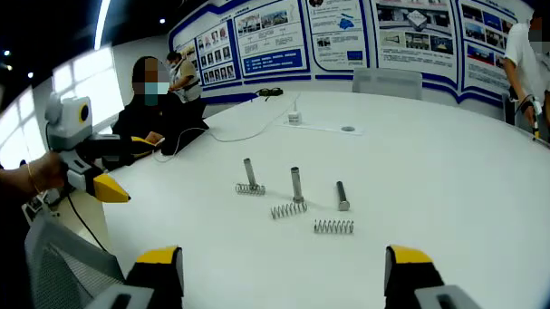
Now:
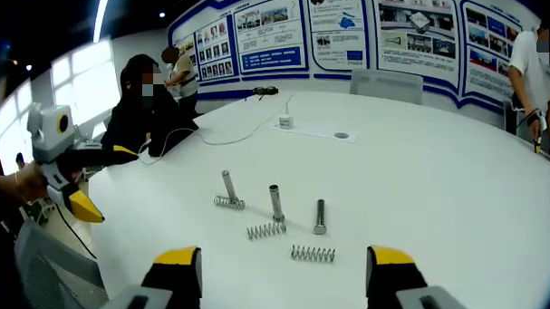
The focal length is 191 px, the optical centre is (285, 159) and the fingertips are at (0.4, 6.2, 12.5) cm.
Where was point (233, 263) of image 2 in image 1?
[258, 241]
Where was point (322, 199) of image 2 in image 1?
[340, 181]
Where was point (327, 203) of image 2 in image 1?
[342, 186]
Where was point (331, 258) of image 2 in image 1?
[351, 229]
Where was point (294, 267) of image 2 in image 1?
[318, 241]
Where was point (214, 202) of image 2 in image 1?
[235, 189]
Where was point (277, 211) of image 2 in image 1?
[298, 193]
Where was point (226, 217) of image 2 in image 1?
[248, 202]
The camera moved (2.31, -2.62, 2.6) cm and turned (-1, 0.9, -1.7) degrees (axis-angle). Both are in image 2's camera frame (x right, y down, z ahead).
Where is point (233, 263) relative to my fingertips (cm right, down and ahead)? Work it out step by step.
Match in image 1: (258, 241)
Lens distortion: too large to triangulate
Depth by eye ≈ 20.2 cm
Right of the camera ≈ -6.4 cm
Down from the camera ≈ 12.6 cm
Offset = (right, down, depth) - fingertips = (-6.4, 12.6, 20.2) - (0.4, 6.2, 12.5) = (-6.8, 6.4, 7.7) cm
Between the fingers? no
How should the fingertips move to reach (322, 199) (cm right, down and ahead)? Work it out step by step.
Match in image 1: (340, 181)
Lens distortion: small
With the camera's turn undone = (340, 181) rotated by (1, -0.9, 1.7) degrees = (336, 179)
Disparity in y = 179 - 199 = -20 px
Pixels from centre = 179 - 159 = 20 px
Depth = (focal length * move down - pixels from centre * move ahead) / disparity = (191 * (-2.62) - 20 * 2.6) / (-20) = (-500.42 - 52) / (-20) = -552.42 / (-20) = 27.6 cm
Right of the camera ≈ 5.5 cm
Down from the camera ≈ 6.0 cm
Offset = (right, down, depth) - fingertips = (5.5, 6.0, 27.6) - (0.4, 6.2, 12.5) = (5.1, -0.2, 15.1) cm
Between the fingers? no
